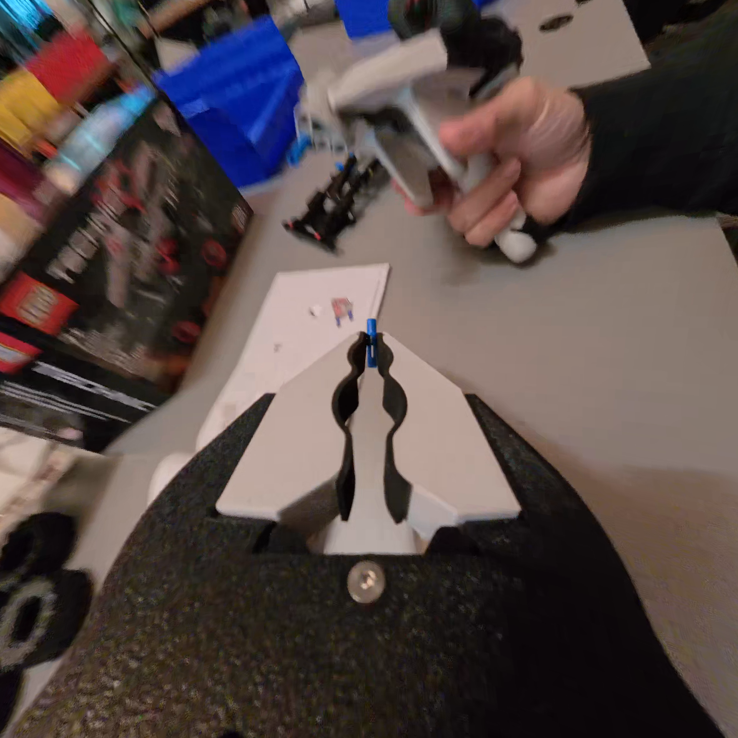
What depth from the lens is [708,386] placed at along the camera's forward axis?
16.1 cm

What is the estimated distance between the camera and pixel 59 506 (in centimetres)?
28.9

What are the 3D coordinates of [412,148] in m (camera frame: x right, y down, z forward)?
(0.027, -0.135, 0.190)

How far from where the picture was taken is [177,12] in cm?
223.2

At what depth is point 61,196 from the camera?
22.8 cm

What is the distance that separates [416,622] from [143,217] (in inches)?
13.99

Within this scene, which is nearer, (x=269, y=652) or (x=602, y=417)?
(x=269, y=652)

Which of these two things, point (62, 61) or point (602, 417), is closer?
point (602, 417)

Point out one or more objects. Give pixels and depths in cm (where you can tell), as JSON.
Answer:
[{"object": "open instruction booklet", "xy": [319, 315], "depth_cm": 28.2}, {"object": "black lego assembly", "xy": [327, 207]}, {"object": "black set box", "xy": [120, 259], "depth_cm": 25.9}, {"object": "grey table", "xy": [559, 359], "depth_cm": 19.3}, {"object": "small blue pin", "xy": [371, 343]}]

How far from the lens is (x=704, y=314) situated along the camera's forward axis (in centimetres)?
17.6

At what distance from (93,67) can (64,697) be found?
7.895 feet

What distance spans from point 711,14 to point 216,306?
4.559ft

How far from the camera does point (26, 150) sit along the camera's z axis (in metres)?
1.25

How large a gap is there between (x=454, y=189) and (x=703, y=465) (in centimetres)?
21.4

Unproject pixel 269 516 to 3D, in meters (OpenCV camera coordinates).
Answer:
(-0.020, 0.030, 0.063)

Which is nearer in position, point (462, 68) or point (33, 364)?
point (462, 68)

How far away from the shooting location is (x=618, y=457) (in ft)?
0.53

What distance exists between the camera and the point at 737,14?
16.9cm
